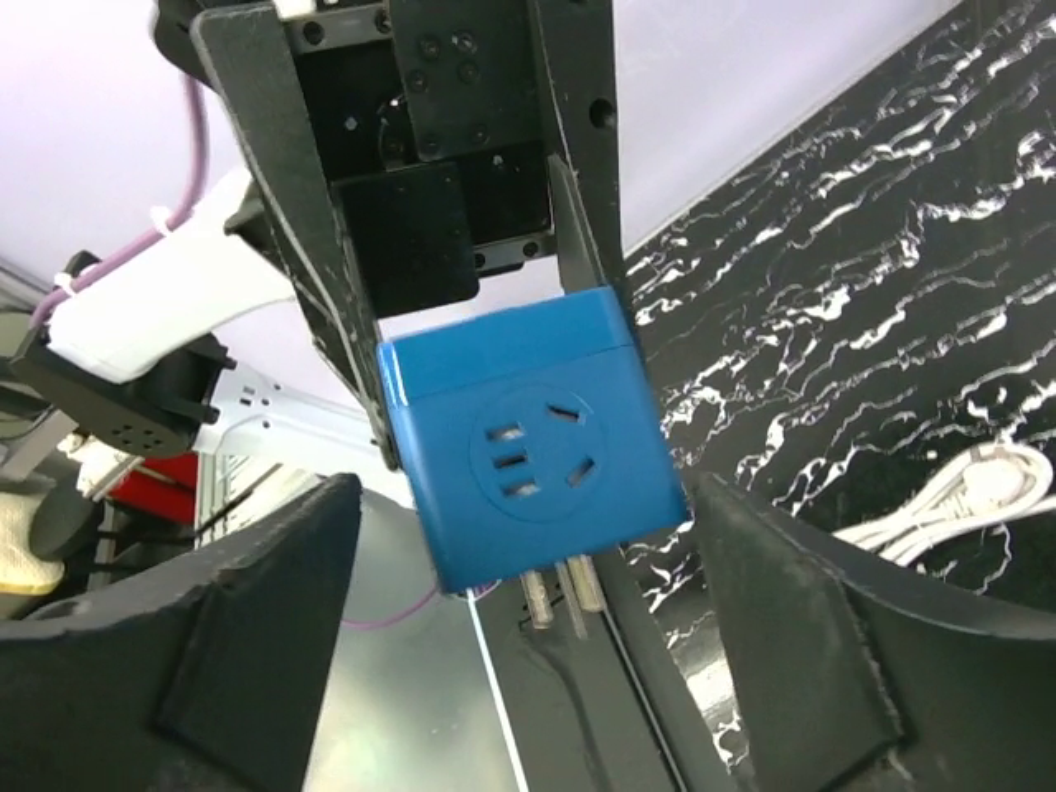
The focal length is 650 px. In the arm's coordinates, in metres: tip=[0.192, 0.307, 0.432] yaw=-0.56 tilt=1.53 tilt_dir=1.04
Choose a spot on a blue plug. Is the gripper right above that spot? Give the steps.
Blue plug: at (537, 461)
Going straight down, the gripper lands at: (526, 487)
Offset right in the picture ≈ 0.007 m
Offset up in the picture ≈ 0.001 m
Picture right, in the arm's axes = (cos(yaw), sin(yaw)) = (cos(-0.56), sin(-0.56)) = (0.847, -0.531)
Picture up, in the arm's axes = (-sin(yaw), cos(yaw)) = (0.531, 0.847)
Move = offset right · picture right + offset up · picture up = 0.007 · (0.847, -0.531) + 0.001 · (0.531, 0.847) = (0.006, -0.003) m
Goal = tip + move = (0.192, 0.307) + (0.006, -0.003) = (0.198, 0.304) m
Distance to move = √(0.006² + (-0.003)²) = 0.007 m
Lined up (within 0.02 m)? 0.007 < 0.02, so yes
